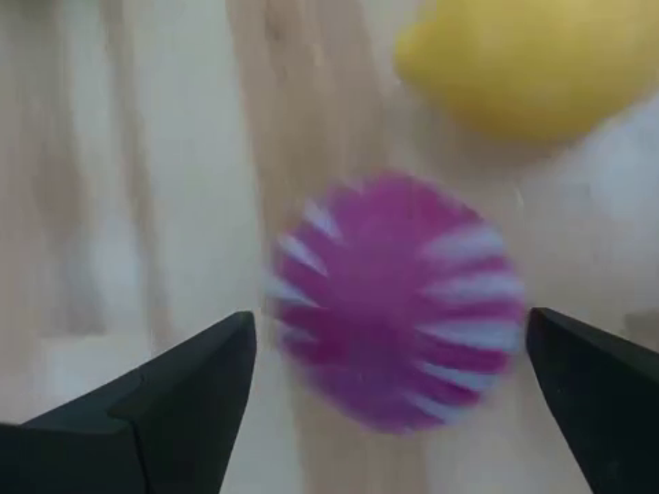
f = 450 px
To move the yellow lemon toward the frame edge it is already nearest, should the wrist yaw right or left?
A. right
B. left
B. left
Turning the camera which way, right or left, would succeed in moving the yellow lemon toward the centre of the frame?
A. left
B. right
B. right
